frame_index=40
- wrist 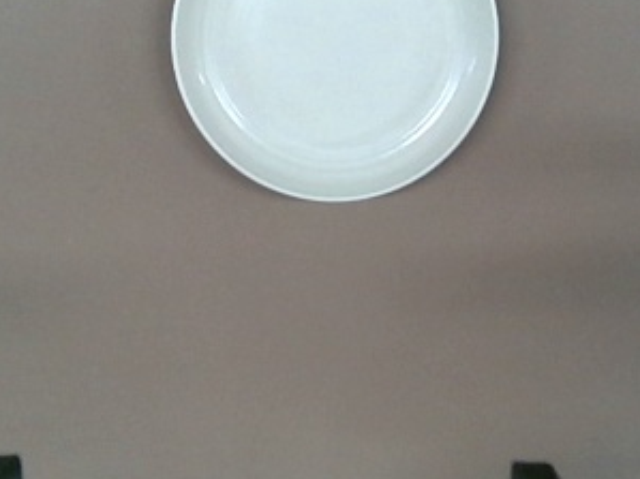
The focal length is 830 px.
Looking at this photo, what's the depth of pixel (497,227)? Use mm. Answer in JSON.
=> {"answer_mm": 557}
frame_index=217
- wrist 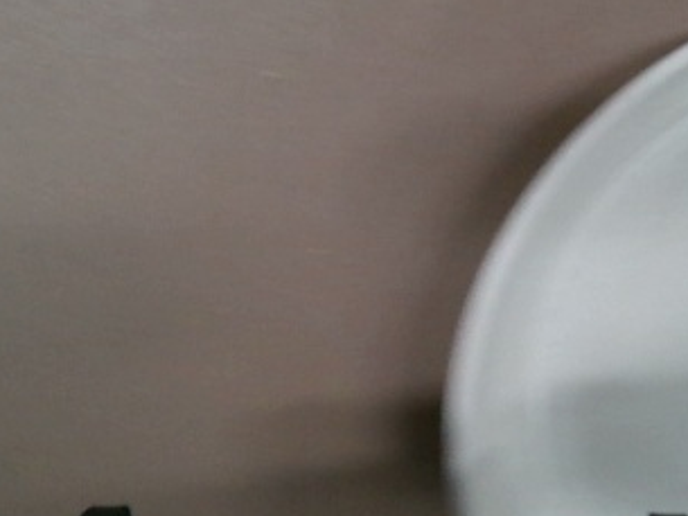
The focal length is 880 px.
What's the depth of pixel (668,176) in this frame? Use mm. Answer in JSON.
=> {"answer_mm": 190}
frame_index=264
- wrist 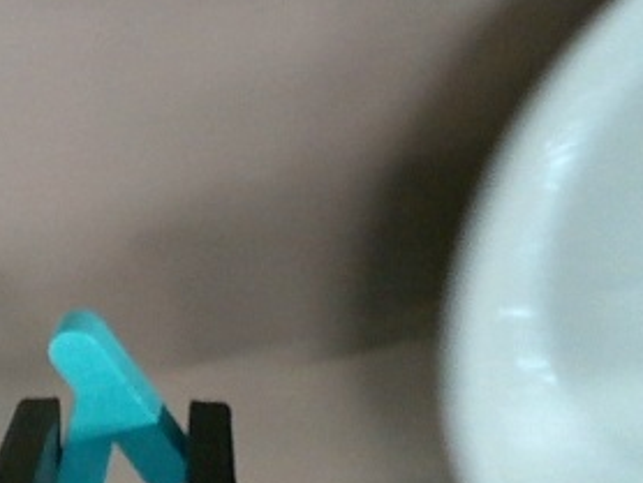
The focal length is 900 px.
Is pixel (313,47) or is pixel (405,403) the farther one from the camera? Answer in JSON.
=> {"answer": "pixel (405,403)"}
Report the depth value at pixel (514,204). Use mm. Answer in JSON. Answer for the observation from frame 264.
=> {"answer_mm": 186}
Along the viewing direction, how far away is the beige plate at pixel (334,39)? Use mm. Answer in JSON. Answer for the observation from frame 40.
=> {"answer_mm": 515}
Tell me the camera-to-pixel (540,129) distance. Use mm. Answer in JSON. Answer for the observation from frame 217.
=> {"answer_mm": 200}
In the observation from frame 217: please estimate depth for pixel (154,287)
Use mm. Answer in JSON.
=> {"answer_mm": 223}
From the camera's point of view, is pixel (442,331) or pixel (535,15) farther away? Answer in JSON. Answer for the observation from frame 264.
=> {"answer": "pixel (442,331)"}
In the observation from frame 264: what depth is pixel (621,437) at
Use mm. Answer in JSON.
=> {"answer_mm": 232}
